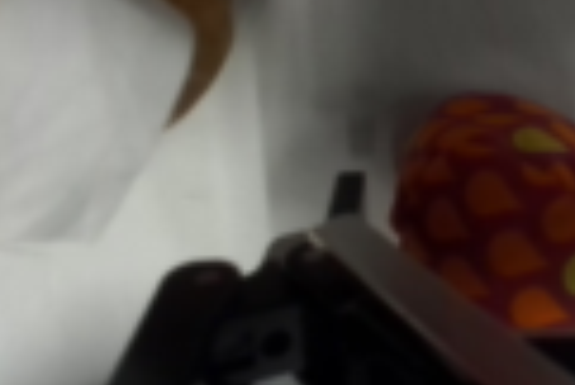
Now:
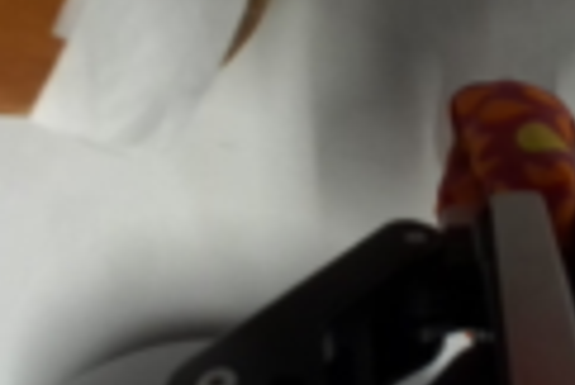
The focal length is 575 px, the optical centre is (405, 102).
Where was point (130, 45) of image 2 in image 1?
[36, 124]
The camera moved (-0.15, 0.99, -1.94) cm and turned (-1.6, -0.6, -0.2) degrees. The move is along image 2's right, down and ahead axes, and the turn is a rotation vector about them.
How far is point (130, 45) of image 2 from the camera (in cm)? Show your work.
In image 1: (36, 124)
Lens distortion: small
Corrected for the turn = (36, 124) rotated by (1.6, 0.6, 0.2) degrees = (45, 107)
Shift in x = 45 − 130 = -85 px
Pixels from centre = 45 − 405 = -360 px
Depth = (focal length × move right − pixels from centre × move ahead) / shift = (575 × (-0.15) − (-360) × (-1.94)) / (-85) = (-86.25 − 698.4) / (-85) = -784.65 / (-85) = 9.2 cm
